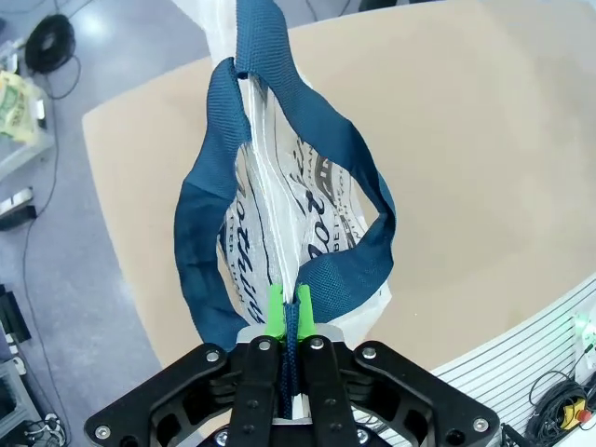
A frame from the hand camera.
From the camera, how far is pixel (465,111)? Approximately 0.476 metres.
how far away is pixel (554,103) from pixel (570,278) 0.340 metres or so.
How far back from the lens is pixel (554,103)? The depth is 0.477 metres.
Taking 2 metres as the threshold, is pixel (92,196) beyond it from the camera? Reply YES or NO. NO.
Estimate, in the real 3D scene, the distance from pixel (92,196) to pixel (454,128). It comes to 1.364 metres.
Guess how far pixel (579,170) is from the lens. Looks like 0.486 metres.
